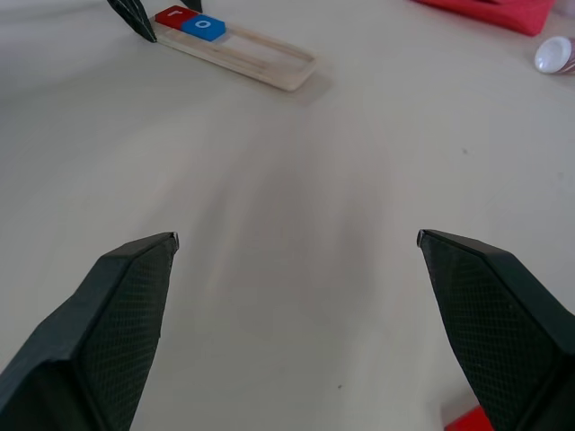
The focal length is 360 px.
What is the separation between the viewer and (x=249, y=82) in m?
0.310

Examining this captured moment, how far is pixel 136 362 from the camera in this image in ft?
0.233

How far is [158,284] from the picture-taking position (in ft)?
0.281

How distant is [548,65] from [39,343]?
1.749 ft

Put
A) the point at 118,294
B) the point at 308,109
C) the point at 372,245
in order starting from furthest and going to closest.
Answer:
the point at 308,109 → the point at 372,245 → the point at 118,294

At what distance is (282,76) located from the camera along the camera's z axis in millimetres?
316

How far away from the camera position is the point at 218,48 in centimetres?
33.3

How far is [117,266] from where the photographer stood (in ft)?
0.229

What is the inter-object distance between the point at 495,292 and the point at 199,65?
314mm

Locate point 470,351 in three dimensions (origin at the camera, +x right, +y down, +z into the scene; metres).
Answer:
(0.040, 0.030, 0.076)

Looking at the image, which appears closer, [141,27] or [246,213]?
[246,213]

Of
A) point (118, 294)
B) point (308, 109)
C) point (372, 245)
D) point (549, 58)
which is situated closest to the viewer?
point (118, 294)

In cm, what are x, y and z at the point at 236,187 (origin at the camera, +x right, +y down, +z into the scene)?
(-3.0, -1.7, 22.7)

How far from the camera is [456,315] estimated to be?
0.268 feet

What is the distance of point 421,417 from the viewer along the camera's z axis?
0.148 m

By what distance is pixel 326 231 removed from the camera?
0.695ft

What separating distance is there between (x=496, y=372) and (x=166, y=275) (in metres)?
0.078

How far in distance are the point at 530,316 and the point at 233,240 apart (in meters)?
0.158

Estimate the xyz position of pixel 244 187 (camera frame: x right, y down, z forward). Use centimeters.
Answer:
(-2.5, -1.7, 22.8)

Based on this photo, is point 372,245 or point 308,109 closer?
point 372,245

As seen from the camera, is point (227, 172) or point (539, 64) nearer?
point (227, 172)

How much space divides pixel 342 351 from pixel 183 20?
0.344 metres

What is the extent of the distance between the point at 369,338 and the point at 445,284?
9.1cm
